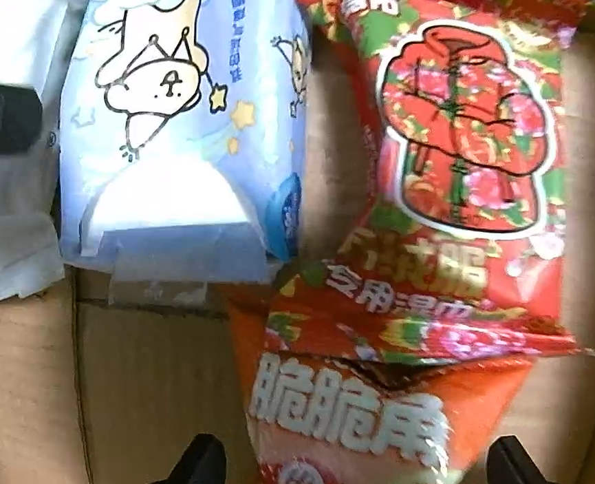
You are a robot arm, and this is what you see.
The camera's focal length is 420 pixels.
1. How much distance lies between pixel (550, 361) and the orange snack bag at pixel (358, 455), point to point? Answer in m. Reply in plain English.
0.083 m or so.
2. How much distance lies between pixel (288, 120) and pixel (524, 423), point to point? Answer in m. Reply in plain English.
0.130 m or so.
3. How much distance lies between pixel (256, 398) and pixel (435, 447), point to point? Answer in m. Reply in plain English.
0.048 m or so.
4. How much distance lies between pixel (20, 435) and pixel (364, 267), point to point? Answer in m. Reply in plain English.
0.183 m or so.
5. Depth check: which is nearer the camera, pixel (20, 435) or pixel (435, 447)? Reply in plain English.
Pixel (435, 447) sits closer.
